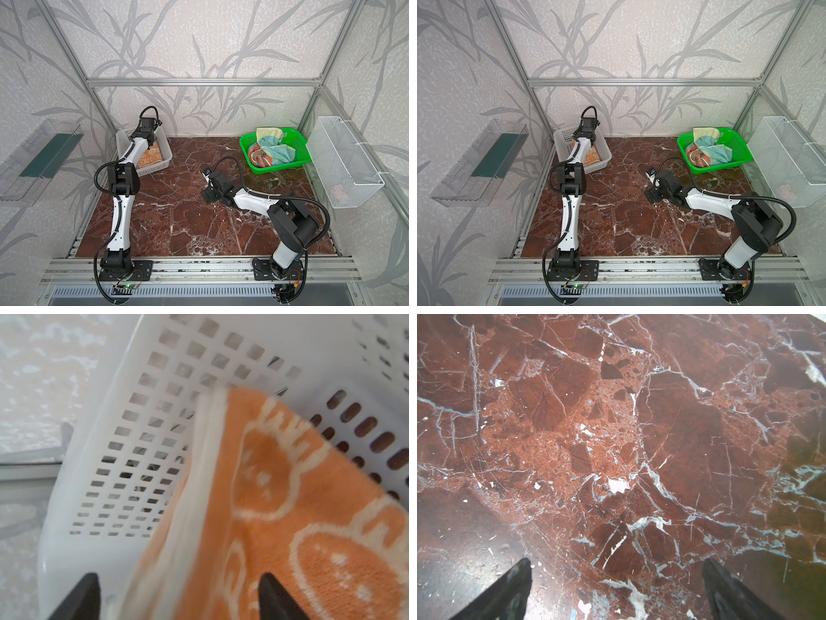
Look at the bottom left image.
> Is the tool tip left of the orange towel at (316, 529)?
yep
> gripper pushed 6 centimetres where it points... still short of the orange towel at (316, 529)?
nope
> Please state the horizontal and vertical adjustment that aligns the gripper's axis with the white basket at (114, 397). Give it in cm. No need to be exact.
3 to the left / 5 up
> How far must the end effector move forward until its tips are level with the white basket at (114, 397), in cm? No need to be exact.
6
